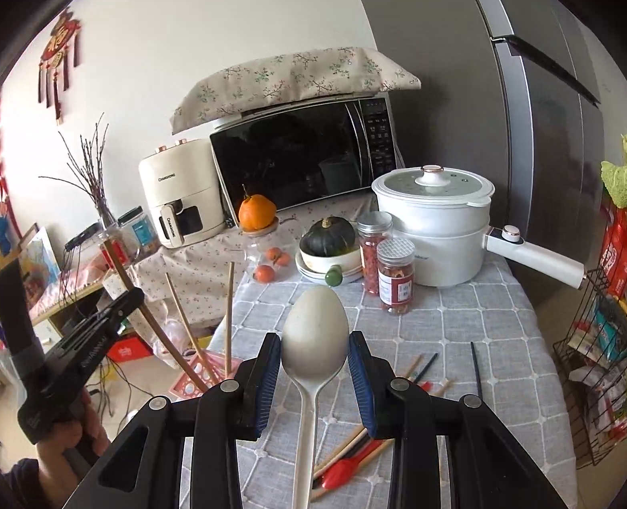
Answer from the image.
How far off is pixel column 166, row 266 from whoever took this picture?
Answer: 63.0 centimetres
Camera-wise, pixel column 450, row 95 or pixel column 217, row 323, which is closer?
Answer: pixel column 450, row 95
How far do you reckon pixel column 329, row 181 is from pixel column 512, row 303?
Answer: 49.2 centimetres
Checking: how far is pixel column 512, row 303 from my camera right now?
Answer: 32.0 centimetres
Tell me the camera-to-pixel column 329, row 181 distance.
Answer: 60.4 centimetres
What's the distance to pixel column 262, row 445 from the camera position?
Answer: 23.3 centimetres
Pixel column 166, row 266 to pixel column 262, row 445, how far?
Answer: 57.9 centimetres
